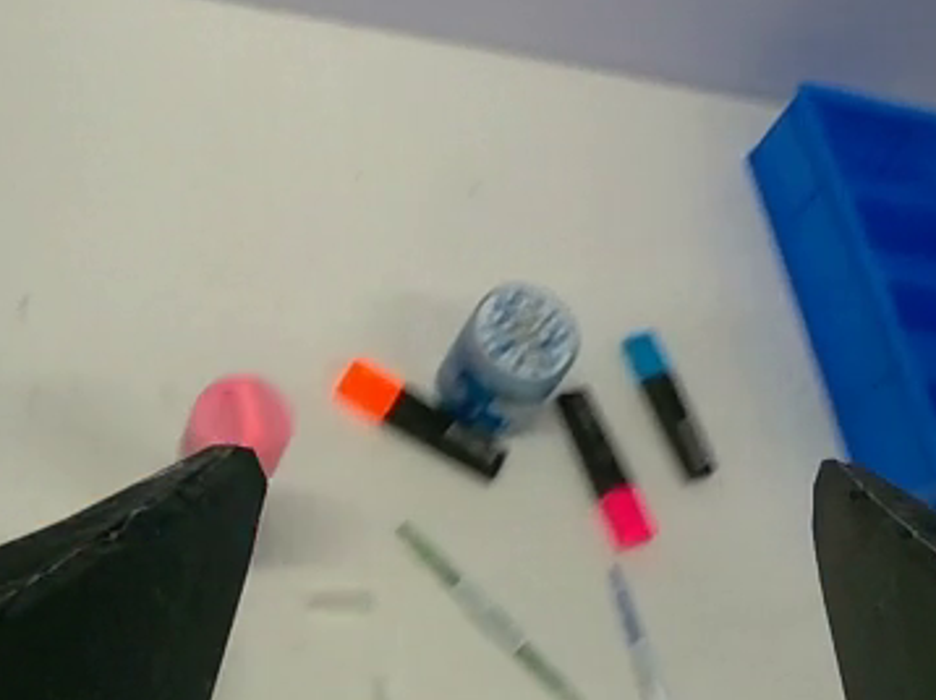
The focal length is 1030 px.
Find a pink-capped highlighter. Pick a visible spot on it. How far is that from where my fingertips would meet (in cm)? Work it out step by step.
Where the fingertips would meet: pixel (530, 476), depth ≈ 14.9 cm
Pink-capped highlighter: pixel (620, 508), depth ≈ 61.3 cm
Ahead = object depth − fingertip depth = 61.3 − 14.9 = 46.4 cm
Right of the fingertips ≈ 3.5 cm
Down from the fingertips ≈ 7.0 cm
Total distance = √(ahead² + right² + down²) = √(46.4² + 3.5² + 7.0²) = 47.1 cm
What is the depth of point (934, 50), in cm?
90.9
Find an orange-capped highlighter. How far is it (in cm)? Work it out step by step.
Location: (367, 390)
Edge pixels: (344, 374), (499, 471)
Apparent size = √((499 − 344)² + (471 − 374)²) = 183 px
Real size ≈ 10.4 cm
Distance from the camera = focal length × real size ÷ apparent size = 1030 × 10.4 ÷ 183 = 58.5 cm
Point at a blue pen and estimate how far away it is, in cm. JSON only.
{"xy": [644, 664], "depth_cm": 58.1}
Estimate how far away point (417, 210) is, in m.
0.685
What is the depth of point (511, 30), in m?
0.791
